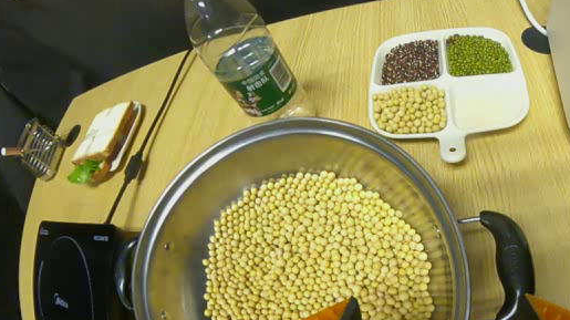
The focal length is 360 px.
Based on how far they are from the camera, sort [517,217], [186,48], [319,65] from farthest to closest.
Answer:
[186,48] → [319,65] → [517,217]

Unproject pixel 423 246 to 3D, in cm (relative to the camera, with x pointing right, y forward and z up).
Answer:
(9.6, 23.3, -7.2)

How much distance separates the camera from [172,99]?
538 mm

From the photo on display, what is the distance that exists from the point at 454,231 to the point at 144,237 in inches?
9.91

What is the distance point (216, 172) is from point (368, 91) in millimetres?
183

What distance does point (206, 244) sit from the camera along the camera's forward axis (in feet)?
1.06

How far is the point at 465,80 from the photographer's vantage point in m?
0.29

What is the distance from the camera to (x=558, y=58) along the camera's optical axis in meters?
0.24

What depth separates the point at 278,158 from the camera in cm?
31.1

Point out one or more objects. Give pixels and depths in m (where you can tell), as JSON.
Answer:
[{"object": "white divided dish", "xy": [448, 83], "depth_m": 0.296}, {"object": "small wire holder", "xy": [39, 146]}, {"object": "steel pot", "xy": [299, 271], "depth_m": 0.281}, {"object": "plate", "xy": [130, 136], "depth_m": 0.514}, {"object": "black induction cooktop", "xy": [72, 310]}, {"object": "clear plastic bottle", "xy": [238, 44]}]

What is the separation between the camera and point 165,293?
0.944ft

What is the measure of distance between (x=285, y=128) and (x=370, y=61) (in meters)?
0.17

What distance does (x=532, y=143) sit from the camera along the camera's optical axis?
0.786 feet

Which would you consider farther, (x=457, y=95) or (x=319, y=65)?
(x=319, y=65)

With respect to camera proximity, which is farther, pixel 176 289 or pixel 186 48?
pixel 186 48

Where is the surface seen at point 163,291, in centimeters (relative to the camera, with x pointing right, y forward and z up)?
(-12.0, 28.7, -12.6)

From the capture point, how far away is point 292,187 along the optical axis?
1.042 feet

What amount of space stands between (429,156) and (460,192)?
0.155ft
